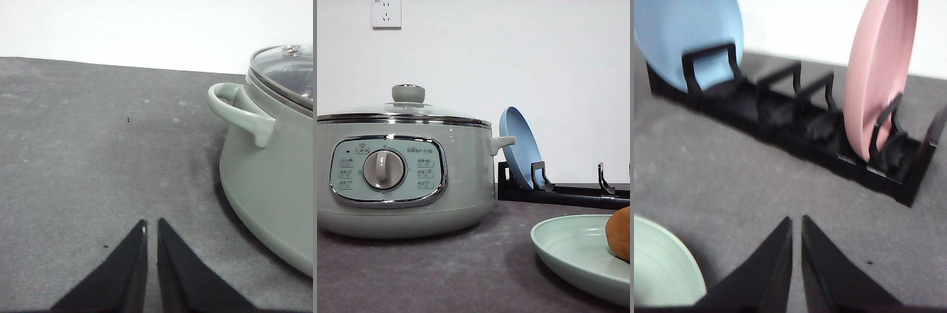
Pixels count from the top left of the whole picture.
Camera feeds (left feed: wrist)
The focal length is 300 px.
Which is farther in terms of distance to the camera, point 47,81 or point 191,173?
point 47,81

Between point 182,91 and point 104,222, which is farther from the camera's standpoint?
point 182,91

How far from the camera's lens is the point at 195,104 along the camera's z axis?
551 millimetres

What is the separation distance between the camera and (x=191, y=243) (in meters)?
0.271

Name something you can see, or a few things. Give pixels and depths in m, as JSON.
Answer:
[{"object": "dark worktop", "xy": [70, 157], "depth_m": 0.371}, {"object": "steamer", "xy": [291, 169], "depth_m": 0.212}]

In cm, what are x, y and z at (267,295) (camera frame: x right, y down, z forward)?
(8.6, 10.8, 23.2)

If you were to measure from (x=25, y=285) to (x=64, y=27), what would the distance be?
599 millimetres

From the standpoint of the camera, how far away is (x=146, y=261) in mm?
114

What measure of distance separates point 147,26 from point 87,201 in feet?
1.644

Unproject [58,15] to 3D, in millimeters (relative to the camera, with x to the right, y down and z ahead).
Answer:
(-214, -310, 655)

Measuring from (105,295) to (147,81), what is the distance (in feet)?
1.953

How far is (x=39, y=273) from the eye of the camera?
23.4cm

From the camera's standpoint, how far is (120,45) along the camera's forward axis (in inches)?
27.28

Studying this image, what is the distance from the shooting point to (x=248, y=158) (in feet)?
0.812

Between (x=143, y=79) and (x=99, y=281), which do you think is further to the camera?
(x=143, y=79)

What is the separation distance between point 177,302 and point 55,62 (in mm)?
717

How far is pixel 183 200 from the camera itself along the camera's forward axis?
0.320 metres

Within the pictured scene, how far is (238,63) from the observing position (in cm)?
72.1
